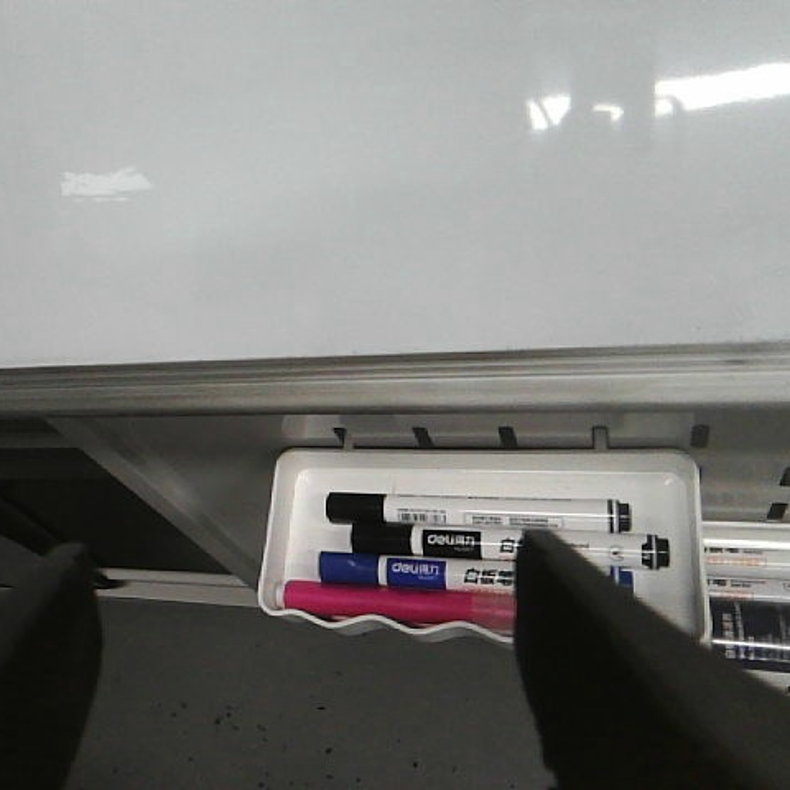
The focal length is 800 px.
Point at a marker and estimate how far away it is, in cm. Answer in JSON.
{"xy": [384, 509], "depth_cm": 40.6}
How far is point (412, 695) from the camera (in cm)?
103.9
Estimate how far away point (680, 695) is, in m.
0.073
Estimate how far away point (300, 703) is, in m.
1.083
